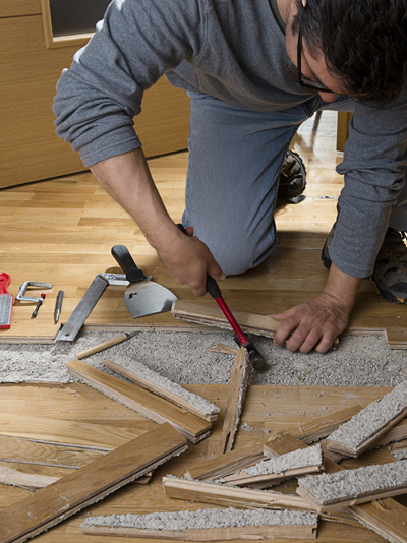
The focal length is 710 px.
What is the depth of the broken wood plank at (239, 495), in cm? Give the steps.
Opposite edges: (162, 485), (316, 509)
Actual span ~ 28.8 cm
Apparent span = sqrt((316 - 162)**2 + (509 - 485)**2) = 156 px
Distance from the camera = focal length * actual span / apparent span = 710 * 28.8 / 156 = 131.1 cm
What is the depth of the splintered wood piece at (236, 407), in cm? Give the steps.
Opposite edges: (245, 348), (223, 453)
Actual span ~ 24.0 cm
Apparent span = sqrt((245 - 223)**2 + (453 - 348)**2) = 107 px
Distance from the camera = focal length * actual span / apparent span = 710 * 24.0 / 107 = 159.3 cm
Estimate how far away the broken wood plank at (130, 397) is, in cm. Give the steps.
Opposite edges: (68, 362), (208, 436)
Actual span ~ 34.6 cm
Apparent span = sqrt((208 - 68)**2 + (436 - 362)**2) = 158 px
Distance from the camera = focal length * actual span / apparent span = 710 * 34.6 / 158 = 155.5 cm
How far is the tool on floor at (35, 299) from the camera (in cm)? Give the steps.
Opposite edges: (19, 287), (51, 288)
Actual span ~ 8.8 cm
Apparent span = sqrt((51 - 19)**2 + (288 - 287)**2) = 32 px
Distance from the camera = focal length * actual span / apparent span = 710 * 8.8 / 32 = 195.3 cm
